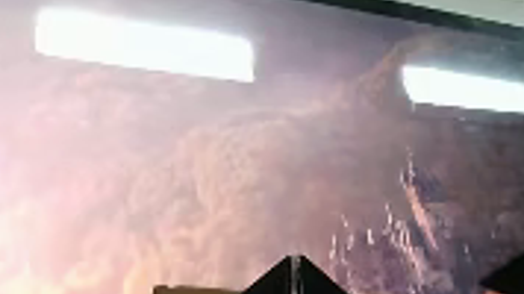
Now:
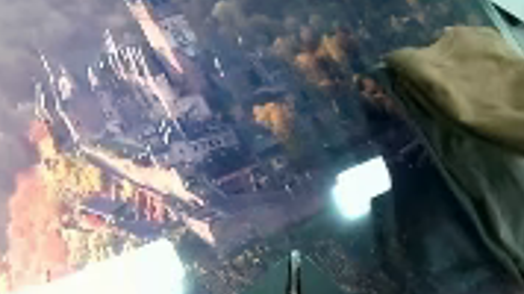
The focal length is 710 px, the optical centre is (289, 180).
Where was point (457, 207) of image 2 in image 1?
out of view
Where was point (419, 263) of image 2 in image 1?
out of view
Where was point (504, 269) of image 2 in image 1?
out of view
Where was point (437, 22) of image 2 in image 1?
out of view
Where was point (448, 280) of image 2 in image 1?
out of view
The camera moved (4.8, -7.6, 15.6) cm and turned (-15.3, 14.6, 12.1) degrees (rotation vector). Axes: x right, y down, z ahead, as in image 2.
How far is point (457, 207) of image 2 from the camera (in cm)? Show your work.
Same point in image 1: out of view, so can't triangulate
Depth by eye ≈ 86.9 cm
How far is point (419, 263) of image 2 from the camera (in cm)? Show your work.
Same point in image 1: out of view, so can't triangulate
Depth by eye ≈ 79.1 cm
